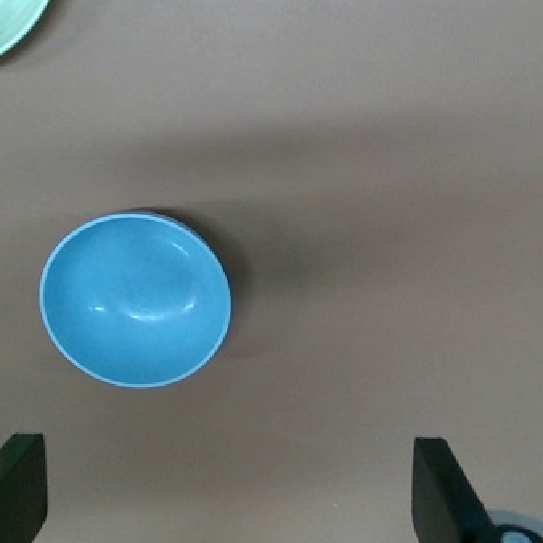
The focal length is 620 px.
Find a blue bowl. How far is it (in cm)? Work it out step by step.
Location: (132, 293)
Endpoints: (135, 212), (135, 386)
Size in pixels = 386 - 212 = 174 px
True size ≈ 12.9 cm
Depth = focal length · true size / size in pixels = 620 · 12.9 / 174 = 46.0 cm
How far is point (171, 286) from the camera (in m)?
0.485
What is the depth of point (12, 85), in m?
0.450
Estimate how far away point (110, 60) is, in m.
0.446
